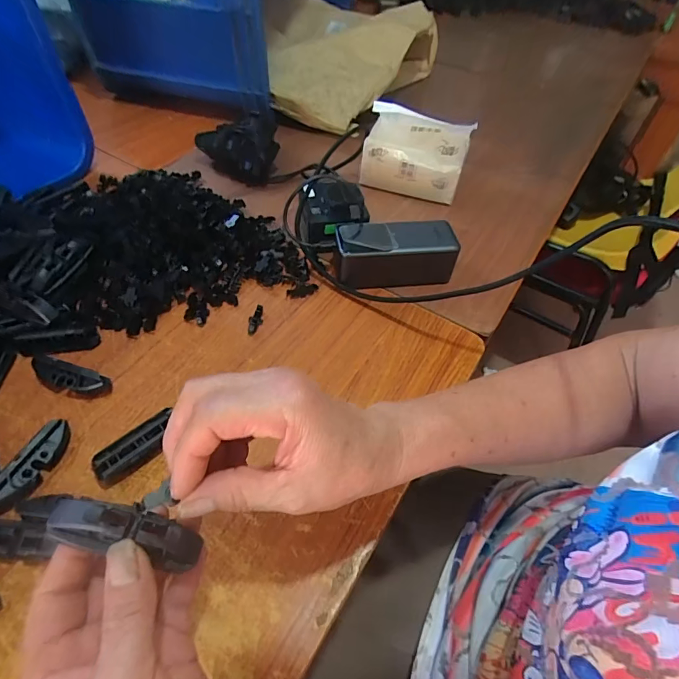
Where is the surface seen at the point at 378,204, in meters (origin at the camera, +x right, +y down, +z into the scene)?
(0.055, -0.187, 0.583)

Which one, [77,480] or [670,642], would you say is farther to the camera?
[77,480]

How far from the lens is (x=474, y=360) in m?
0.412

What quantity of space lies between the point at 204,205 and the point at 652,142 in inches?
57.91

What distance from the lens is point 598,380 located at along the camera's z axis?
0.299 meters

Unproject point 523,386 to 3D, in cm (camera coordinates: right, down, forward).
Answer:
(12.8, 3.3, 29.3)

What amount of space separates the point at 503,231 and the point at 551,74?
769mm

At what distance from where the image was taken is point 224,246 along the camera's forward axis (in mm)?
470

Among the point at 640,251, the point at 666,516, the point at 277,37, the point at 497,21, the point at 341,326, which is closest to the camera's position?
the point at 666,516

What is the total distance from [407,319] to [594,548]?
25.9 centimetres

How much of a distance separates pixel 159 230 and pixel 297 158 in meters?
0.299

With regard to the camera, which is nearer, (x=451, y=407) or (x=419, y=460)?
(x=419, y=460)

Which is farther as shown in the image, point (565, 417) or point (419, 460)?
point (565, 417)

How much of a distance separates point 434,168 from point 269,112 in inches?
12.46

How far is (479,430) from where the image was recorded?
0.267 m

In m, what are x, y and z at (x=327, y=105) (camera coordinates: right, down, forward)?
(-0.019, -0.372, 0.667)

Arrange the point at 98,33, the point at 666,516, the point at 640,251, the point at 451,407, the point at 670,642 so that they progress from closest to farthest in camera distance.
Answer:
the point at 670,642 → the point at 666,516 → the point at 451,407 → the point at 98,33 → the point at 640,251

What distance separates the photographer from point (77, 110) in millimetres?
538

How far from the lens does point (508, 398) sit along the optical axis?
28.4 centimetres

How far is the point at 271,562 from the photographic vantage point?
0.968ft

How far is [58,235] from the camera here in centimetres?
45.4

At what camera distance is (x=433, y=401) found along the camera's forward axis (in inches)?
11.08

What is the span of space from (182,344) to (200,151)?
341 millimetres
